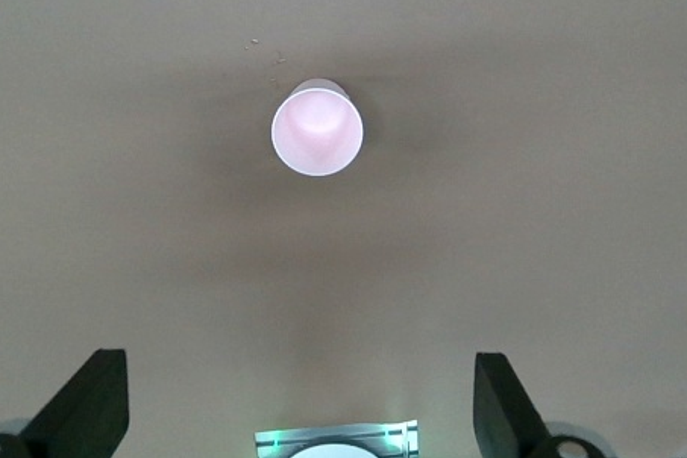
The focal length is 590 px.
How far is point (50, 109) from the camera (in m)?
0.559
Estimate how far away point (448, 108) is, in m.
0.570
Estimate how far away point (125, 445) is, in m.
0.703
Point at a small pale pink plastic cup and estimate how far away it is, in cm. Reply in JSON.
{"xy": [317, 125], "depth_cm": 53.7}
